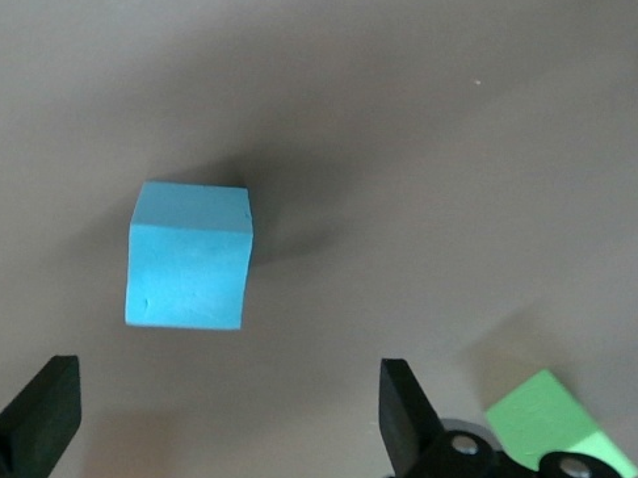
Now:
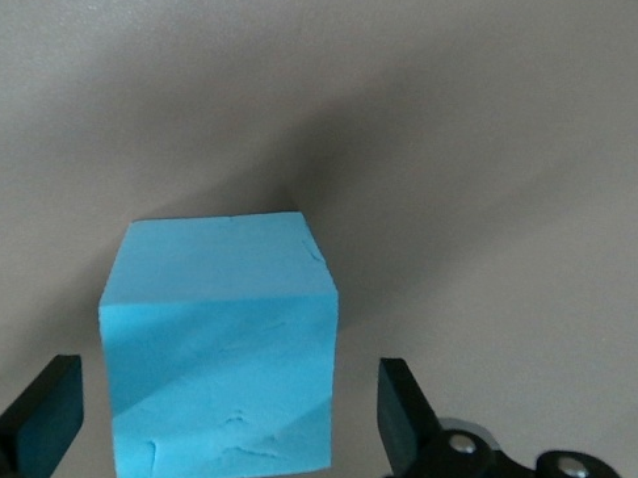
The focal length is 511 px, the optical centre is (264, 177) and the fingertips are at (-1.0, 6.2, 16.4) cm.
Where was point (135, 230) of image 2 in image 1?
[148, 186]
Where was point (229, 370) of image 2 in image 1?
[191, 267]
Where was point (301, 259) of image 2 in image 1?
[239, 215]
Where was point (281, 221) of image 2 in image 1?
[234, 192]
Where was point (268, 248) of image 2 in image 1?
[222, 207]
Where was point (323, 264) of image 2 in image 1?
[250, 219]
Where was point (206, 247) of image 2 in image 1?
[188, 201]
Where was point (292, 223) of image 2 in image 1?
[240, 195]
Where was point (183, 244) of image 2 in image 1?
[175, 197]
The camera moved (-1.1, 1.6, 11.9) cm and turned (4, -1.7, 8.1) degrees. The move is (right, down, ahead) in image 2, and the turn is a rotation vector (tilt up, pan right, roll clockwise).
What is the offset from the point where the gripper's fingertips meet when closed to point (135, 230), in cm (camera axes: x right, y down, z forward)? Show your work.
Same point in image 1: (148, 186)
Lens distortion: small
Without the rotation = (148, 186) rotated by (-4, 1.7, -8.1) degrees = (168, 237)
Parallax in x = 168 - 135 = 33 px
Pixels from centre = 168 - 264 = -96 px
Depth = (focal length * move right - pixels from centre * move ahead) / parallax = (511 * (-1.1) - (-96) * 11.9) / 33 = (-562.1 - (-1142.4)) / 33 = 580.3 / 33 = 17.6 cm
Right of the camera = (x - centre x) * depth / focal length = (135 - 264) * 17.6 / 511 = -4.4 cm
Down from the camera = (y - centre y) * depth / focal length = (230 - 177) * 17.6 / 511 = 1.8 cm
From the fingertips = (right, down, depth) - fingertips = (-4.4, 1.8, 17.6) - (-1.0, 6.2, 16.4) = (-3.4, -4.4, 1.2) cm
Would closing now pinch that exact spot? no
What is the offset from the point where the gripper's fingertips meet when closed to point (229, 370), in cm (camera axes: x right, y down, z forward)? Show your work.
Same point in image 1: (191, 267)
Lens distortion: small
Without the rotation = (191, 267) rotated by (-4, 1.7, -8.1) degrees = (221, 312)
Parallax in y = 312 - 370 = -58 px
Pixels from centre = 312 - 177 = 135 px
Depth = (focal length * move down - pixels from centre * move ahead) / parallax = (511 * 1.6 - 135 * 11.9) / (-58) = (817.6 - 1606.5) / (-58) = -788.9 / (-58) = 13.6 cm
Right of the camera = (x - centre x) * depth / focal length = (229 - 264) * 13.6 / 511 = -0.9 cm
Down from the camera = (y - centre y) * depth / focal length = (370 - 177) * 13.6 / 511 = 5.1 cm
From the fingertips = (right, down, depth) - fingertips = (-0.9, 5.1, 13.6) - (-1.0, 6.2, 16.4) = (0.1, -1.1, -2.8) cm
Would closing now pinch that exact spot? maybe
